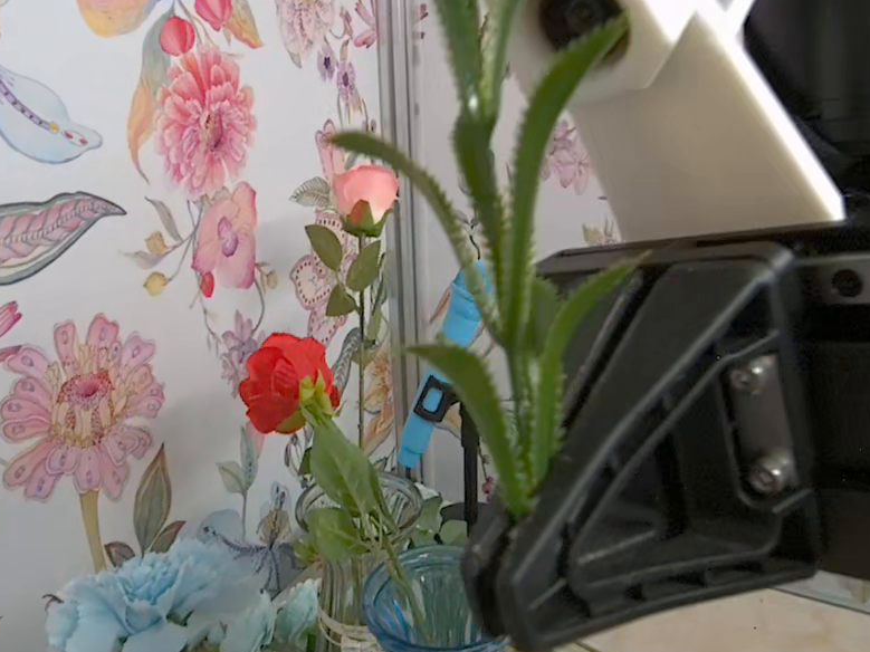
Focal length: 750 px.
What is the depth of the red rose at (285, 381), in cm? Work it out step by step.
Physical size ≈ 6.8 cm
Opposite edges: (242, 400), (328, 364)
Apparent size = √((328 − 242)² + (400 − 364)²) = 93 px
Distance = focal length × physical size / apparent size = 750 × 6.8 / 93 = 54.8 cm
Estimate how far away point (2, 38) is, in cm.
50.5
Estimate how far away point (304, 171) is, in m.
0.809
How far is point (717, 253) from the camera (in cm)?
15.7
